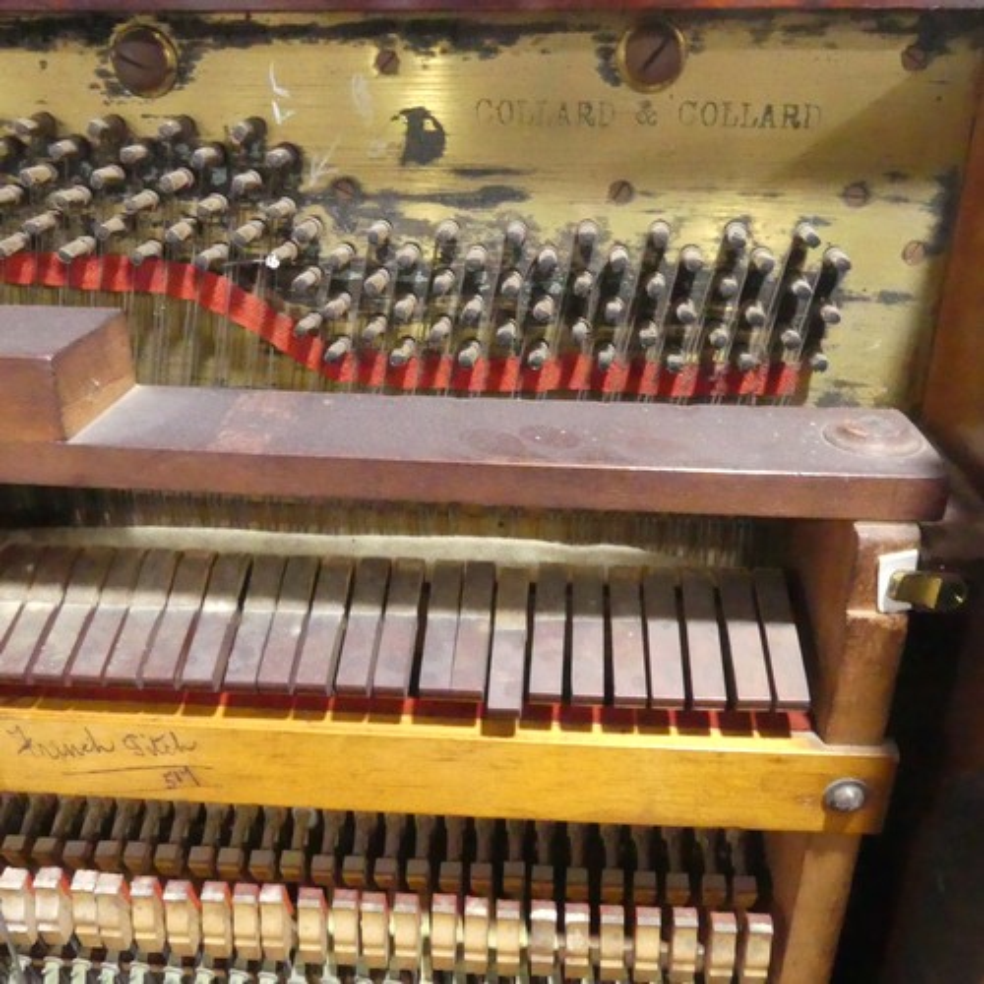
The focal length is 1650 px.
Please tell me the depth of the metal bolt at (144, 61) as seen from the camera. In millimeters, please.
About 624 millimeters.

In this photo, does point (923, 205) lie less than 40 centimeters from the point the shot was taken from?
Nope.

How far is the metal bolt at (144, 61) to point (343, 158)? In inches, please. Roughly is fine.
About 3 inches.

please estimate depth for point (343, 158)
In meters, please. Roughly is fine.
About 0.64 meters.

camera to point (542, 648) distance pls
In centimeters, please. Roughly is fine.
About 63 centimeters.

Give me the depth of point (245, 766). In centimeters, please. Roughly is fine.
About 63 centimeters.

